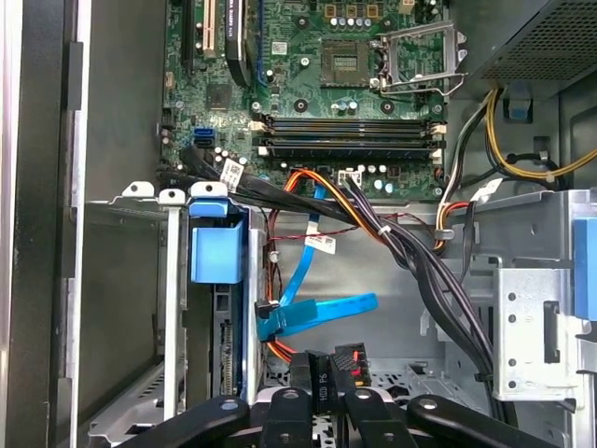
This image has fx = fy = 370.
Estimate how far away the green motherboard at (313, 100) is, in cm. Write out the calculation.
True size ≈ 24.2 cm
Opposite edges: (164, 100), (443, 100)
Apparent size = 443 - 164 = 279 px
Depth = focal length * true size / apparent size = 370 * 24.2 / 279 = 32.1 cm
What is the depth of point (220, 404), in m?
0.108
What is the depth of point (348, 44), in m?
0.320
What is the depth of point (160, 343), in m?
0.324
